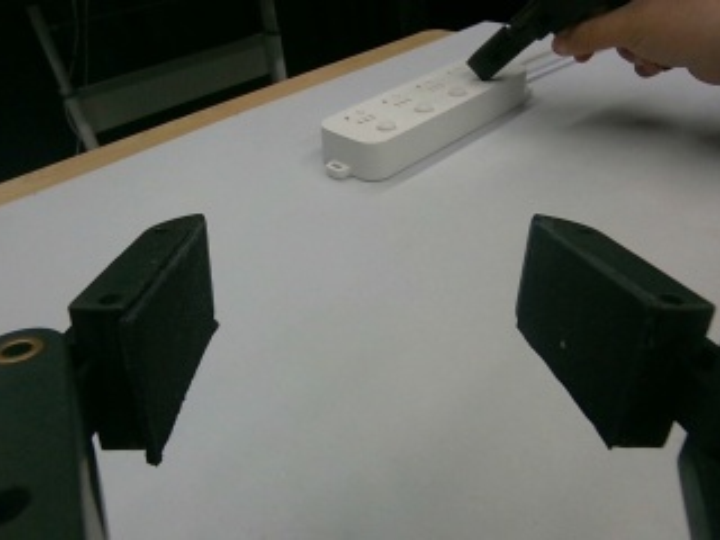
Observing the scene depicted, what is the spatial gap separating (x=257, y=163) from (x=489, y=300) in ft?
0.793

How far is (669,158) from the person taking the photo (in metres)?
0.364

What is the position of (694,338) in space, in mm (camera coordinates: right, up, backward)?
(52, -11, -79)

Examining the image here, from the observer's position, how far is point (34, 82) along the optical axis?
4.828 feet

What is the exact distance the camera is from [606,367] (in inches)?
3.44

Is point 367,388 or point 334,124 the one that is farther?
point 334,124

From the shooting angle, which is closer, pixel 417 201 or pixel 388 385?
pixel 388 385

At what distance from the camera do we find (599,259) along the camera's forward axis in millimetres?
91

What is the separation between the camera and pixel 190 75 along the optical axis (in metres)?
1.715

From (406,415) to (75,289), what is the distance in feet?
0.735

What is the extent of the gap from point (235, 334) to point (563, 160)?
10.80 inches

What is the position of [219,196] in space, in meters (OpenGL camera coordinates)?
(-0.109, 0.057, -0.373)

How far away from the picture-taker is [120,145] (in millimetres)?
491

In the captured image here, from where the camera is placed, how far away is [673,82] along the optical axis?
0.476 m

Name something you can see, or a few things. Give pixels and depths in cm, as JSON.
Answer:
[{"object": "power strip", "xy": [419, 113], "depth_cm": 38.4}]

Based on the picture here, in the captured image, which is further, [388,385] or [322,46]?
[322,46]

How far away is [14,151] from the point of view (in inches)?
60.81

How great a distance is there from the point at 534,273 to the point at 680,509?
126 millimetres
